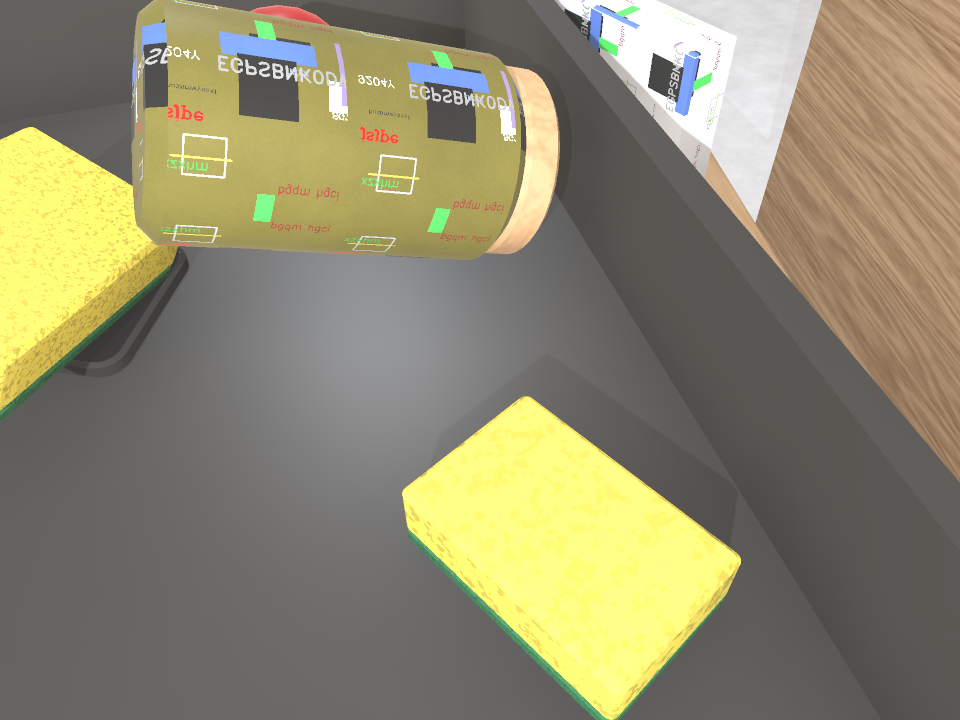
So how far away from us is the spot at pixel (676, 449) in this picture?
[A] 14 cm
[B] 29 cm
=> B
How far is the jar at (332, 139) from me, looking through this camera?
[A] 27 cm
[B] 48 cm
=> A
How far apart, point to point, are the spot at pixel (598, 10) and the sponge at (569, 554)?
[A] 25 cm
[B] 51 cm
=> A
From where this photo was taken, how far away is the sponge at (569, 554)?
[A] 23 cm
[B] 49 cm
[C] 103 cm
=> A
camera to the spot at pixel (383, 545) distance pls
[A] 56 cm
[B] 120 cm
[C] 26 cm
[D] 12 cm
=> C
